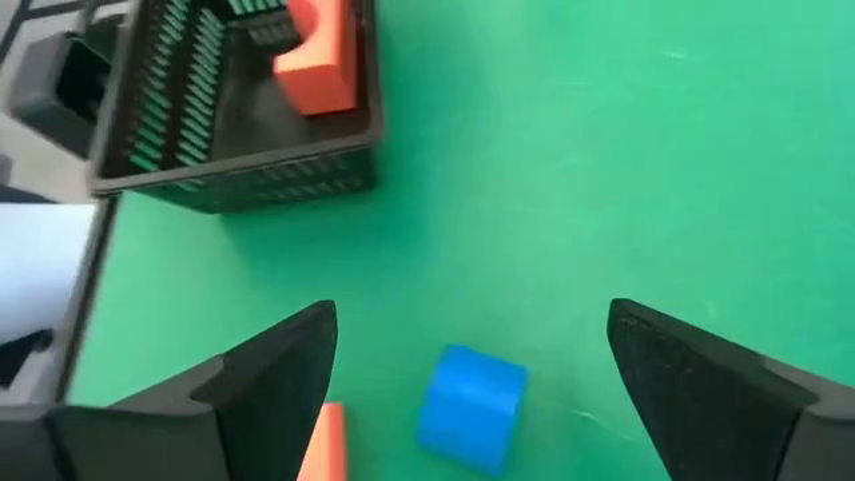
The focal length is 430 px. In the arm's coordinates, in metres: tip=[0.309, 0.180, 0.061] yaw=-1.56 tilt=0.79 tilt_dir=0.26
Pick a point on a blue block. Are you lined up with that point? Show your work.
Blue block: at (470, 405)
Where the gripper would land, going straight down: (495, 352)
Gap right in the picture ≈ -0.007 m
Gap up in the picture ≈ -0.020 m
Picture right, in the arm's axes = (cos(yaw), sin(yaw)) = (cos(-1.56), sin(-1.56)) = (0.011, -1.000)
Picture up, in the arm's axes = (-sin(yaw), cos(yaw)) = (1.000, 0.011)
Move = gap right × picture right + gap up × picture up = -0.007 × (0.011, -1.000) + (-0.020) × (1.000, 0.011) = (-0.020, 0.007) m
Target = tip + move = (0.309, 0.180) + (-0.020, 0.007) = (0.289, 0.187) m
Length of the move = √((-0.020)² + 0.007²) = 0.021 m
Lined up (within 0.02 m)? 0.021 ≥ 0.02, so no
